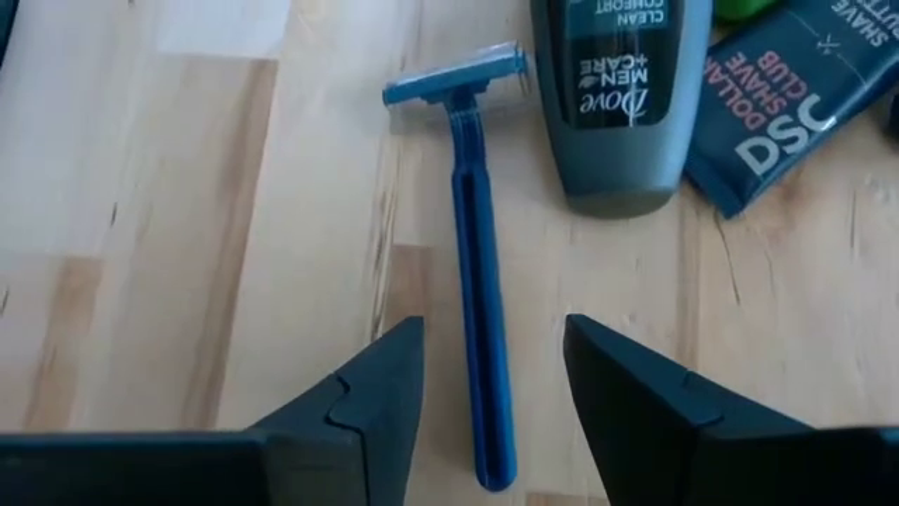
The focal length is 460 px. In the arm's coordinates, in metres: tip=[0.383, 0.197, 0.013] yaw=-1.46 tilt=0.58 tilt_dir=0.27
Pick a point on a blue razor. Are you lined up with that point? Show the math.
Blue razor: pixel (478, 281)
Where the gripper would land: (503, 330)
Error right in the picture: about -0.007 m
Error up in the picture: about 0.014 m
Picture right, in the arm's axes = (cos(yaw), sin(yaw)) = (cos(-1.46), sin(-1.46)) = (0.111, -0.994)
Picture up, in the arm's axes = (-sin(yaw), cos(yaw)) = (0.994, 0.111)
Move = error right * picture right + error up * picture up = -0.007 * (0.111, -0.994) + 0.014 * (0.994, 0.111) = (0.013, 0.009) m
Target = tip + move = (0.383, 0.197) + (0.013, 0.009) = (0.396, 0.206) m
Distance to move = sqrt(0.013^2 + 0.009^2) = 0.016 m
Lined up (within 0.02 m)? 0.016 < 0.02, so yes
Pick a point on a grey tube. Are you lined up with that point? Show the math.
Grey tube: pixel (617, 97)
Where the gripper would land: (503, 330)
Error right in the picture: about 0.028 m
Error up in the picture: about 0.054 m
Picture right, in the arm's axes = (cos(yaw), sin(yaw)) = (cos(-1.46), sin(-1.46)) = (0.111, -0.994)
Picture up, in the arm's axes = (-sin(yaw), cos(yaw)) = (0.994, 0.111)
Move = error right * picture right + error up * picture up = 0.028 * (0.111, -0.994) + 0.054 * (0.994, 0.111) = (0.057, -0.022) m
Target = tip + move = (0.383, 0.197) + (0.057, -0.022) = (0.440, 0.175) m
Distance to move = sqrt(0.057^2 + (-0.022)^2) = 0.061 m
Lined up (within 0.02 m)? 0.061 >= 0.02, so no
